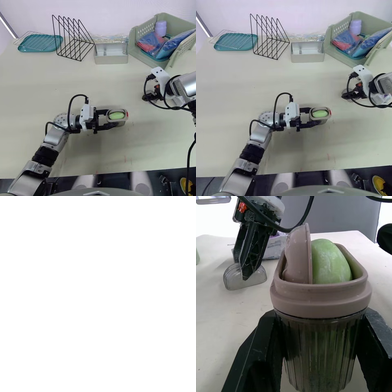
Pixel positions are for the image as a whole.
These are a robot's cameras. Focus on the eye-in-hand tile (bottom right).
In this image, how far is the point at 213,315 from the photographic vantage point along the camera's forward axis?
0.667ft

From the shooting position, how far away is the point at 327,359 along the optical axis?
69 millimetres

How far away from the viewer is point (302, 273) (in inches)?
2.54

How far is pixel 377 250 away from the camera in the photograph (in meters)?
0.344

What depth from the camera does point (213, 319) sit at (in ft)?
0.640

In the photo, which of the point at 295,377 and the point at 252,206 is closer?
the point at 295,377

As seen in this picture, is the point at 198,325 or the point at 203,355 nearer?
the point at 203,355

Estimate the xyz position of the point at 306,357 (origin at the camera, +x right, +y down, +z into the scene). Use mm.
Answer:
(6, 28, 70)

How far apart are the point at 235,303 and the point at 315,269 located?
0.178 m

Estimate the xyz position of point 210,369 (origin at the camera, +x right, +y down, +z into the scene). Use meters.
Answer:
(-0.070, 0.064, 0.137)

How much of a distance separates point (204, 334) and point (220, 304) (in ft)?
0.175

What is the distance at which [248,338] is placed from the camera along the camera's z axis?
0.065 metres

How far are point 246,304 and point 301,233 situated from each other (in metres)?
0.166

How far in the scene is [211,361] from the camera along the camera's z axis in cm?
14.4

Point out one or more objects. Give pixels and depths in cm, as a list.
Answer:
- crumpled soap pack [274, 239]: 33.7 cm
- green soap bar [329, 263]: 6.4 cm

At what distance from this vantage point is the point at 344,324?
63mm

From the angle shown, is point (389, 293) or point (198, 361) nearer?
point (198, 361)

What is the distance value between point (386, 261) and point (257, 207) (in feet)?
0.788
